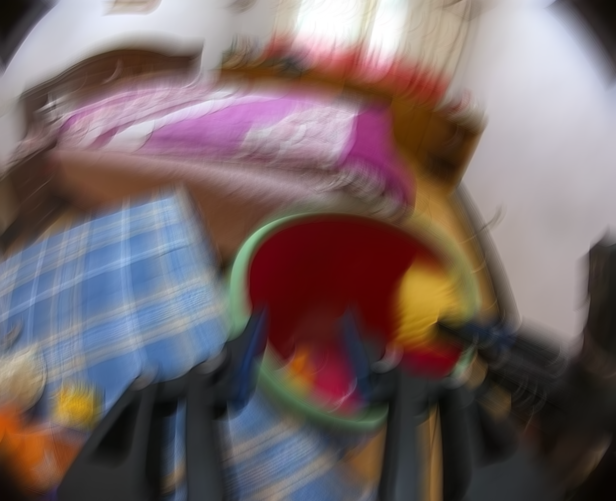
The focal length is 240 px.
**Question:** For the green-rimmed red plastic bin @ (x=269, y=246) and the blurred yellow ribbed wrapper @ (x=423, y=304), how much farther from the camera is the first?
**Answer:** 5.8 cm.

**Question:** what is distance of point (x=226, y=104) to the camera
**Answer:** 108.3 cm.

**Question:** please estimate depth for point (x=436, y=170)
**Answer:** 205.9 cm.

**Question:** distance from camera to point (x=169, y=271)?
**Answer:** 20.9 cm.

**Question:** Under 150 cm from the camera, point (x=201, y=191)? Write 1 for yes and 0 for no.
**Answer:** 1

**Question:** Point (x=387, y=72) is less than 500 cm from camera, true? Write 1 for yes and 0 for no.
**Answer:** 1

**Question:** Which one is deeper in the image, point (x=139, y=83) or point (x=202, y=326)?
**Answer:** Point (x=139, y=83).

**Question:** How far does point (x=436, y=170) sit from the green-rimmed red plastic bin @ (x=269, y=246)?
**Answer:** 244.5 cm.

